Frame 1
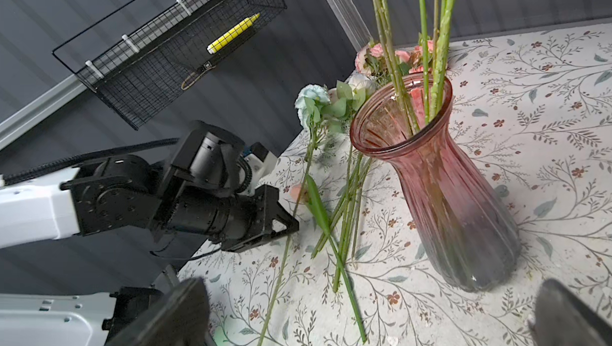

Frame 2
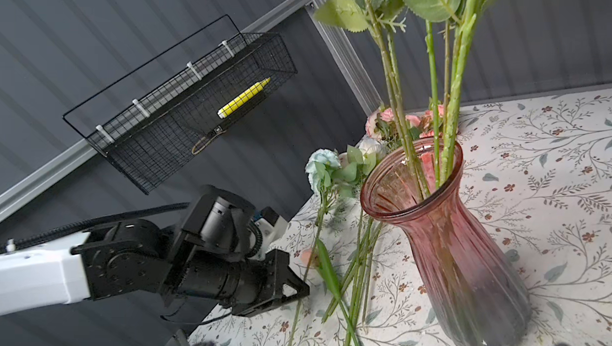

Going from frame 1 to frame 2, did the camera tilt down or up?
Up.
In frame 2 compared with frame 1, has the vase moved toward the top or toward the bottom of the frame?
Toward the bottom.
